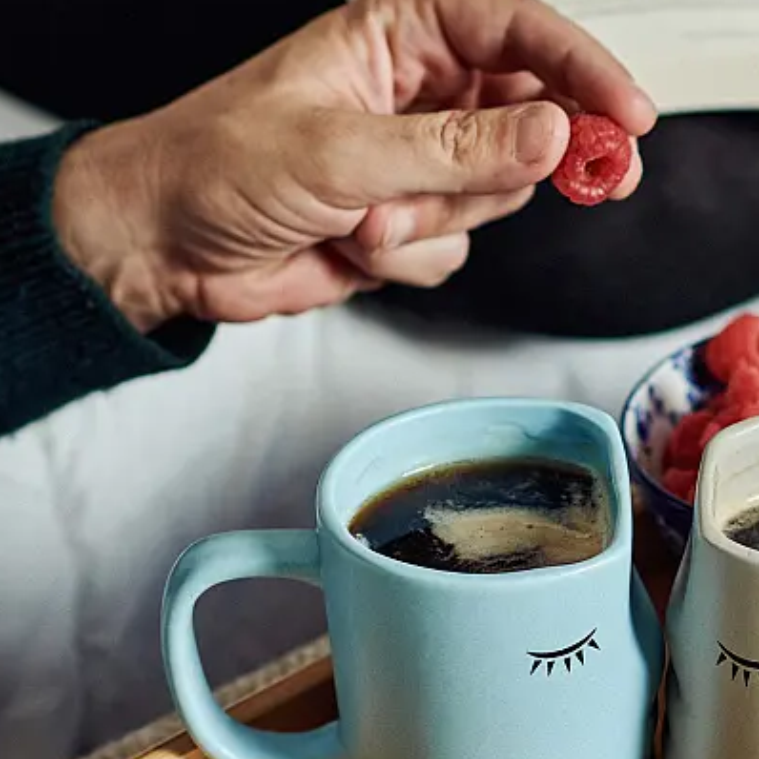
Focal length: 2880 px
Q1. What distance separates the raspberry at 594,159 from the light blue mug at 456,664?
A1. That's roughly 17.9 centimetres.

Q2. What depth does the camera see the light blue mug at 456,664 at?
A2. The depth is 66.4 centimetres.

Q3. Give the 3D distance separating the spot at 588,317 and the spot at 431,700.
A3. 35.4 centimetres

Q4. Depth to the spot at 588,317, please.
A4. Depth: 100.5 centimetres.

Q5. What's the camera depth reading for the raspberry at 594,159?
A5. Close to 78.2 centimetres.

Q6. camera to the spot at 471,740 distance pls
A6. 67.4 centimetres, roughly.

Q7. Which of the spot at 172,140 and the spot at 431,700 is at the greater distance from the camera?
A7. Farther: the spot at 172,140

